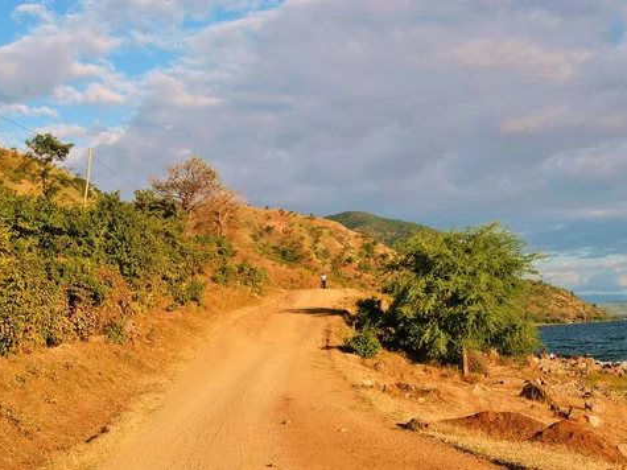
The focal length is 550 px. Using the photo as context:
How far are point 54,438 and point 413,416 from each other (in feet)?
32.1

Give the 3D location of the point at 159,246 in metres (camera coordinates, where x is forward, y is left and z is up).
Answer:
(28.28, 8.01, -0.59)

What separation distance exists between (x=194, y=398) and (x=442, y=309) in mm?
14548

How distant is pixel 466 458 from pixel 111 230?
18.9 metres

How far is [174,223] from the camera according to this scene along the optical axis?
3496 cm

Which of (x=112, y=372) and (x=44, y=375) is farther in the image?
(x=112, y=372)

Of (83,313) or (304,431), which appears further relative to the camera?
(83,313)

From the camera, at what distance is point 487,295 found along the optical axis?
2726 cm

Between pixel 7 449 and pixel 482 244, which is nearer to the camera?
pixel 7 449

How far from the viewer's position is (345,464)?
1167 cm

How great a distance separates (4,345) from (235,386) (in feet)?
26.8

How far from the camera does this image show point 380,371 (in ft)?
78.6

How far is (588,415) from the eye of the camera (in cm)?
1948

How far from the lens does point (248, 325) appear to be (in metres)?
31.8

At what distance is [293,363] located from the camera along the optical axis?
23.8 metres

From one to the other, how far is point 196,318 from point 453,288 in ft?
45.3

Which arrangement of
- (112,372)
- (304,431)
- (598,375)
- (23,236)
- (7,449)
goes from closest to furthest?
1. (7,449)
2. (304,431)
3. (112,372)
4. (23,236)
5. (598,375)

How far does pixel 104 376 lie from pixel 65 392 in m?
2.44

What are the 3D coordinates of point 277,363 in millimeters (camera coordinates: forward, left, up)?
(23587, 1539, -5551)

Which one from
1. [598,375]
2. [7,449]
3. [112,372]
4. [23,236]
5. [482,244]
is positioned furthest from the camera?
[598,375]

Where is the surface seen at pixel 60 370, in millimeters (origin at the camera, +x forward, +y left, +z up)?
(16241, 7570, -4044)

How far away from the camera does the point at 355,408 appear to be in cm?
1694

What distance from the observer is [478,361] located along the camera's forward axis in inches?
1201
